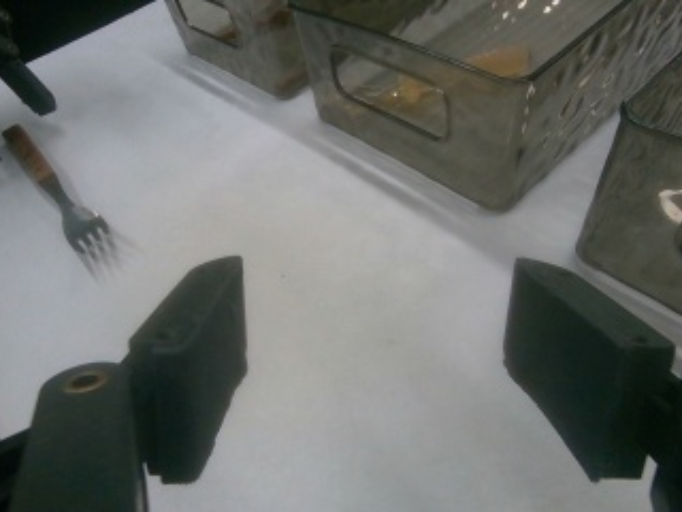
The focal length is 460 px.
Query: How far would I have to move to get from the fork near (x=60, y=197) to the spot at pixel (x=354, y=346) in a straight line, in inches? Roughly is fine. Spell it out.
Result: Nine inches
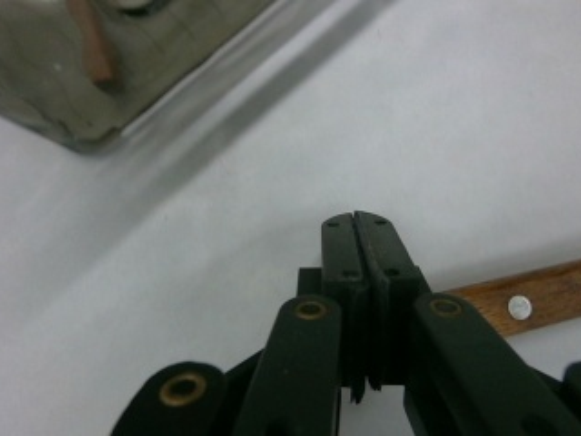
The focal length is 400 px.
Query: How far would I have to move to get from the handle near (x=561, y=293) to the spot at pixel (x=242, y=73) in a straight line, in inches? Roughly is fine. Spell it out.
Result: Four inches
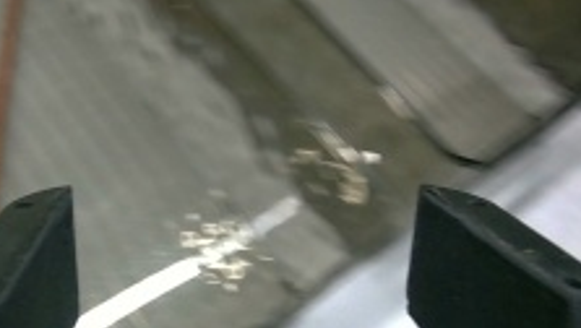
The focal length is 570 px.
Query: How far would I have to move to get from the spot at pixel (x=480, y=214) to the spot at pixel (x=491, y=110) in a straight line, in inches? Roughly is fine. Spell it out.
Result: Ten inches
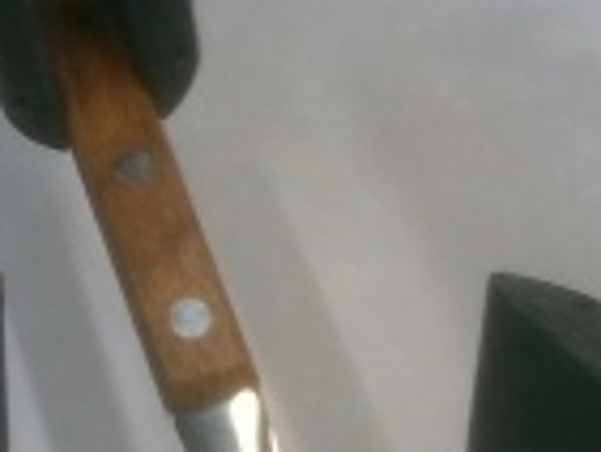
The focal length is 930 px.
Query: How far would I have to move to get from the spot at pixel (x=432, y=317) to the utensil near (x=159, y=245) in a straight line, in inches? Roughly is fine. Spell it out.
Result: Three inches
